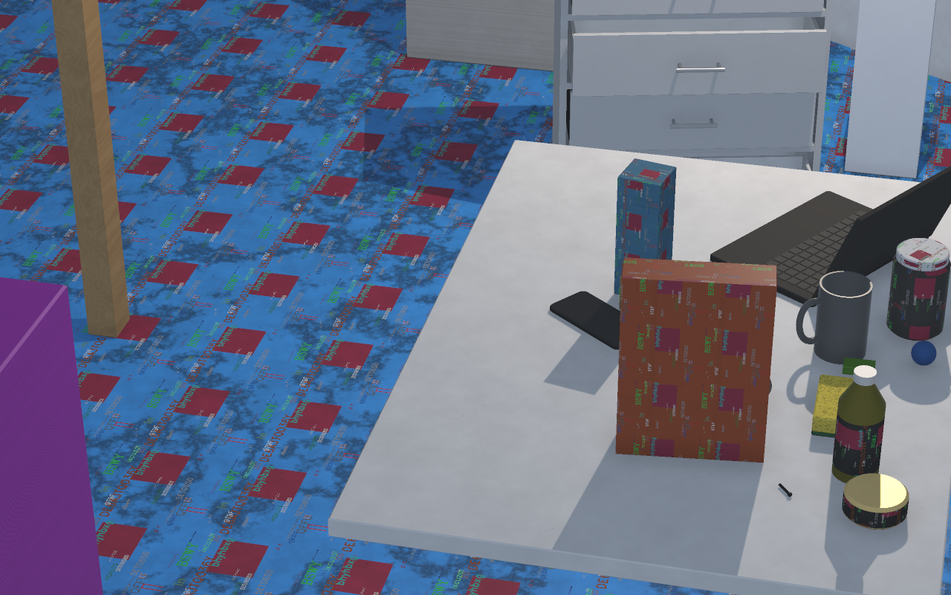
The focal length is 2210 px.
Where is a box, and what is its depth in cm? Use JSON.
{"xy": [644, 213], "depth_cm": 331.0}
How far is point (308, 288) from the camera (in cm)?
489.5
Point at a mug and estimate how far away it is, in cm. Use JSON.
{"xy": [839, 317], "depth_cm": 319.0}
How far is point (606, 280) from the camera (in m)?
3.438
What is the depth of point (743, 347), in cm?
292.7
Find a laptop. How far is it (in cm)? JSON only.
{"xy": [827, 227], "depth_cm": 355.6}
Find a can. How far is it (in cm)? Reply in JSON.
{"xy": [875, 501], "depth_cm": 288.2}
